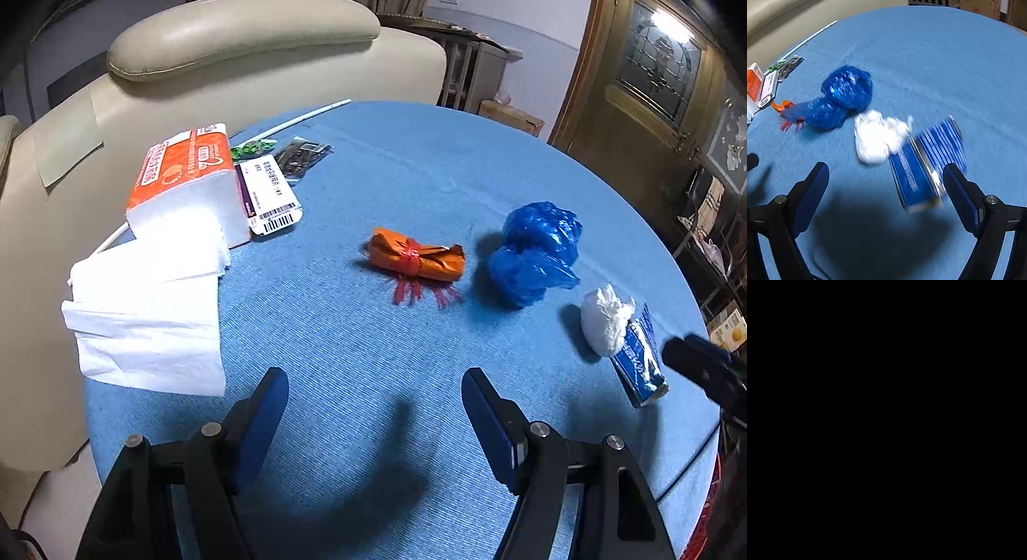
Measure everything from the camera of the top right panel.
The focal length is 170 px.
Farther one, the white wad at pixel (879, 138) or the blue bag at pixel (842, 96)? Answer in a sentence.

Of the white wad at pixel (879, 138) and the blue bag at pixel (842, 96), the camera is farther from the blue bag.

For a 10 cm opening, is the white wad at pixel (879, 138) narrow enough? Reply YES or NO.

YES.

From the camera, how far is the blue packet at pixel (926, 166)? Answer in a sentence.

In camera coordinates, the blue packet at pixel (926, 166) has a depth of 16.2 cm.

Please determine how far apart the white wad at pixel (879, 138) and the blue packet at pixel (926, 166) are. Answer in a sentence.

The vector from the white wad at pixel (879, 138) to the blue packet at pixel (926, 166) has a length of 5.7 cm.

